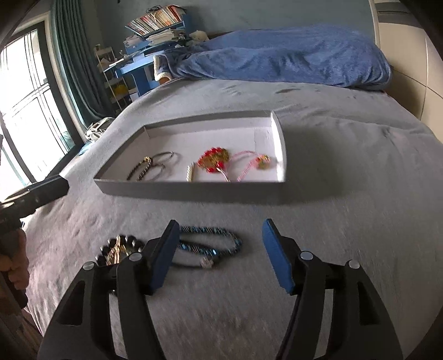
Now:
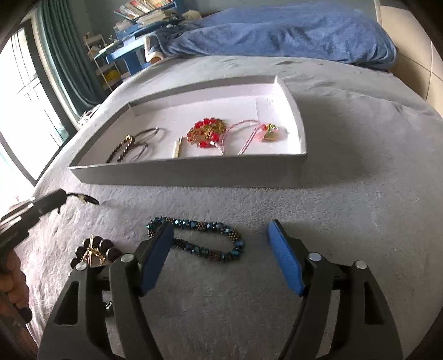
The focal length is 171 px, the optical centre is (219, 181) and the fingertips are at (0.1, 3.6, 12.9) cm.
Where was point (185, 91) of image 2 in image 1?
[195, 120]
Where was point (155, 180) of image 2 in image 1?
[173, 196]
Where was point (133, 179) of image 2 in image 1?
[155, 194]
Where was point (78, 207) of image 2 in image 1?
[101, 214]
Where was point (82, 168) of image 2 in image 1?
[107, 182]
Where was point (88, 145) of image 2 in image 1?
[110, 161]
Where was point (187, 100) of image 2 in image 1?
[197, 128]
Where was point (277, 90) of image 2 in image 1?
[272, 124]
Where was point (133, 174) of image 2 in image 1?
[154, 190]
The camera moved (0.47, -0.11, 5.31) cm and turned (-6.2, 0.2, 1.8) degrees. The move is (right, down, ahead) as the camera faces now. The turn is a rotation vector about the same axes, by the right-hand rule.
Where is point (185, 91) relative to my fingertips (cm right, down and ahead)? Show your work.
Match in image 1: (195, 120)
Lens distortion: too large to triangulate
Depth ~ 26.1 cm
Right of the camera ~ -5.8 cm
Down from the camera ~ -15.5 cm
From the fingertips = (right, down, depth) - fingertips = (-5.8, -15.5, 26.1) - (0.1, 3.6, 12.9) = (-5.9, -19.1, 13.2) cm
Would closing now pinch that exact spot? no
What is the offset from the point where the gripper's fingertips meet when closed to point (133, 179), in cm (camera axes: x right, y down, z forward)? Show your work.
Match in image 1: (155, 194)
Lens distortion: too large to triangulate
Depth ~ 15.8 cm
Right of the camera ~ -8.7 cm
Down from the camera ~ -0.2 cm
From the fingertips = (right, down, depth) - fingertips = (-8.7, -0.2, 15.8) - (0.1, 3.6, 12.9) = (-8.8, -3.8, 2.9) cm
Would closing now pinch that exact spot? no
